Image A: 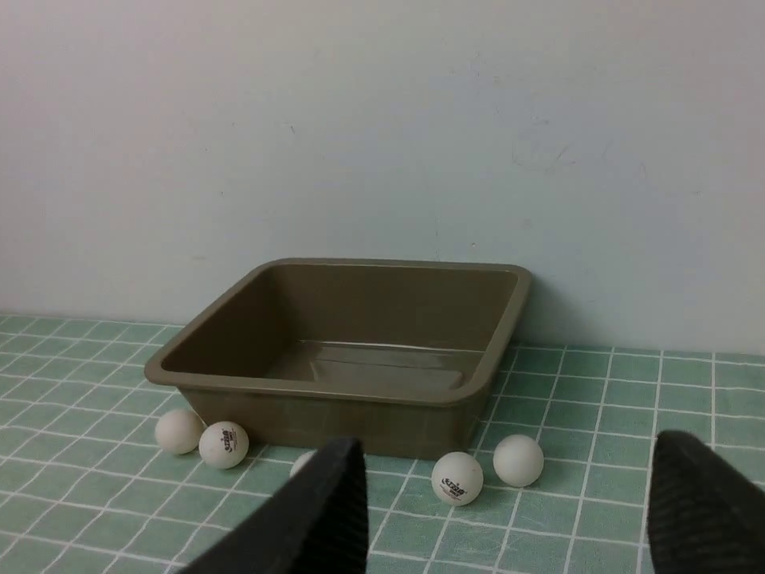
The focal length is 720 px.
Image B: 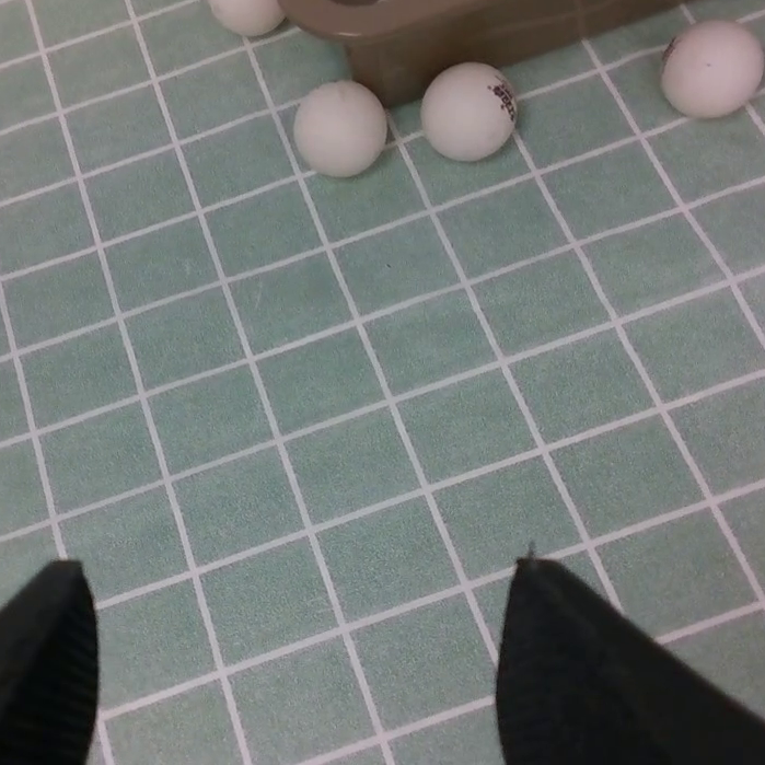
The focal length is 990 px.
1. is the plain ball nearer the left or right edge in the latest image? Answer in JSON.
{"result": "right"}
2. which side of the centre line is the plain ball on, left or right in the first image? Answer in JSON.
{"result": "right"}
